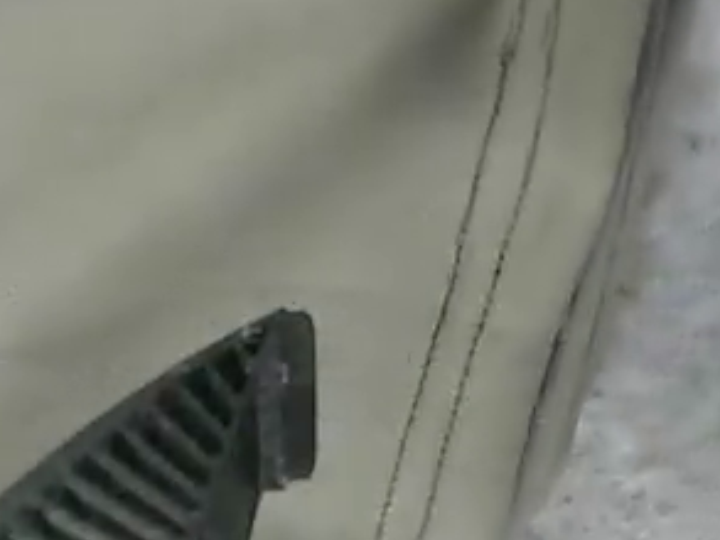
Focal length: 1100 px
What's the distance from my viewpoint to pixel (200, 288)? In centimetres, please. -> approximately 19.0 centimetres
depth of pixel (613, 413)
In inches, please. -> approximately 8.3 inches
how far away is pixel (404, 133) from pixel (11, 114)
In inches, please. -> approximately 2.5 inches
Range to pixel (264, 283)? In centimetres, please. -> approximately 19.3 centimetres
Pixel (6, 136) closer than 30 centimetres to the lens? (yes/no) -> yes
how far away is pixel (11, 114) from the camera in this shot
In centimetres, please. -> approximately 17.3 centimetres
